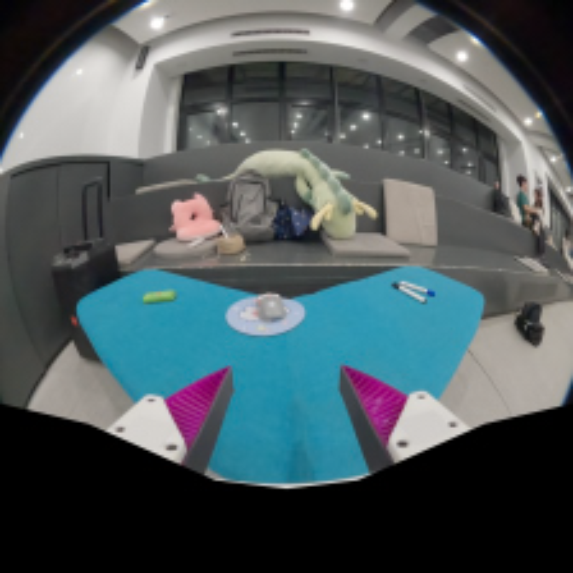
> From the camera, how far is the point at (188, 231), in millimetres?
From the viewpoint of this photo, the point at (188, 231) is 1226 mm away.
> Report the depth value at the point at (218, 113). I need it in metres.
Seen from the camera, the point at (218, 113) lies at a depth of 2.235 m.
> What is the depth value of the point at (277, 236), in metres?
Measured from the camera, the point at (277, 236) is 1.371 m away.
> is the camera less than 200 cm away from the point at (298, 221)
Yes.
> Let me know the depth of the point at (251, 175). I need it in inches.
The estimated depth of the point at (251, 175) from the camera is 48.9 in.
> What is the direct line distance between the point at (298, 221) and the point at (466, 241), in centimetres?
The actual distance between the point at (298, 221) and the point at (466, 241) is close to 160.8 cm.
